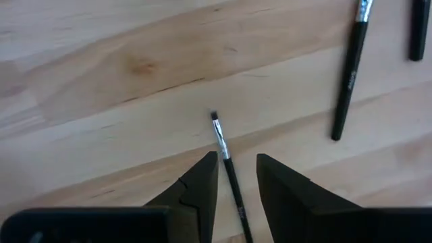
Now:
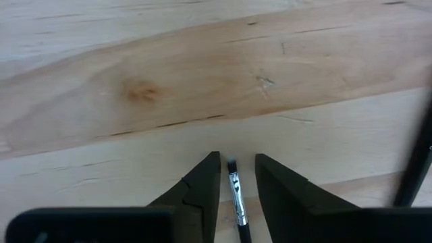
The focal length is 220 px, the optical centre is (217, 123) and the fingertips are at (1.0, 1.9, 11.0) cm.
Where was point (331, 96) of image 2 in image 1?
[278, 57]
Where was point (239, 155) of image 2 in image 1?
[219, 108]
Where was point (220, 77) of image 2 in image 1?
[198, 50]
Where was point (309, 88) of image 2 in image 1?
[262, 53]
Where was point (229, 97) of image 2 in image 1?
[206, 64]
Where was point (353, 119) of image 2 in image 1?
[296, 72]
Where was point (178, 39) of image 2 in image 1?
[165, 25]
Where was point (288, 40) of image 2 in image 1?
[243, 20]
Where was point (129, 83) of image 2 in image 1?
[132, 61]
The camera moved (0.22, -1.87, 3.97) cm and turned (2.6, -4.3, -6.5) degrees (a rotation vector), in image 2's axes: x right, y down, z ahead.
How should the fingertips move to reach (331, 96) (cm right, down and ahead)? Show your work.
In image 1: (278, 57)
Lens distortion: small
With the camera's turn undone = (278, 57) rotated by (-2.6, 4.3, 6.5) degrees = (302, 75)
Disparity in x = 302 - 331 = -29 px
Pixels from centre = 302 - 217 = 85 px
Depth = (focal length × move right - pixels from centre × move ahead) / disparity = (220 × 0.22 - 85 × 3.97) / (-29) = (48.4 - 337.45) / (-29) = -289.05 / (-29) = 10.0 cm
Right of the camera = (x - centre x) × depth / focal length = (331 - 217) × 10.0 / 220 = 5.2 cm
Down from the camera = (y - centre y) × depth / focal length = (96 - 123) × 10.0 / 220 = -1.2 cm
From the fingertips = (right, down, depth) - fingertips = (5.2, -1.2, 10.0) - (1.0, 1.9, 11.0) = (4.2, -3.1, -1.0) cm
Would closing now pinch that exact spot? no
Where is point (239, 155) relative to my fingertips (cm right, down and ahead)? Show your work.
In image 1: (219, 108)
Lens distortion: small
With the camera's turn undone = (219, 108) rotated by (-2.6, 4.3, 6.5) degrees = (237, 119)
Disparity in y = 119 - 155 = -36 px
Pixels from centre = 119 - 123 = -4 px
Depth = (focal length × move down - pixels from centre × move ahead) / disparity = (220 × (-1.87) - (-4) × 3.97) / (-36) = (-411.4 - (-15.88)) / (-36) = -395.52 / (-36) = 11.0 cm
Right of the camera = (x - centre x) × depth / focal length = (239 - 217) × 11.0 / 220 = 1.1 cm
Down from the camera = (y - centre y) × depth / focal length = (155 - 123) × 11.0 / 220 = 1.6 cm
From the fingertips = (right, down, depth) - fingertips = (1.1, 1.6, 11.0) - (1.0, 1.9, 11.0) = (0.1, -0.3, 0.0) cm
Would closing now pinch that exact spot? yes
